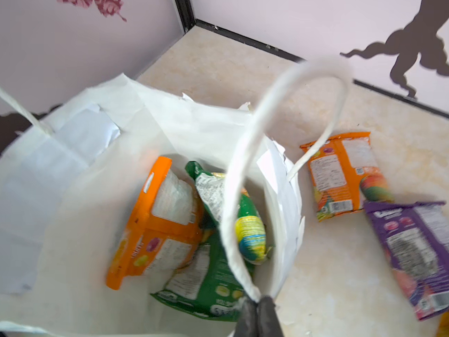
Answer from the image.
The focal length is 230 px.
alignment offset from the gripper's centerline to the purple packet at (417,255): 22 cm to the right, then 15 cm down.
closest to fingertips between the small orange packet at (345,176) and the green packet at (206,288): The green packet.
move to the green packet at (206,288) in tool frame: 6 cm to the left, then 18 cm down, then 16 cm forward.
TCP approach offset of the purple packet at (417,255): 18 cm.
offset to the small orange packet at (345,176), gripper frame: 15 cm to the right, then 9 cm down, then 29 cm forward.
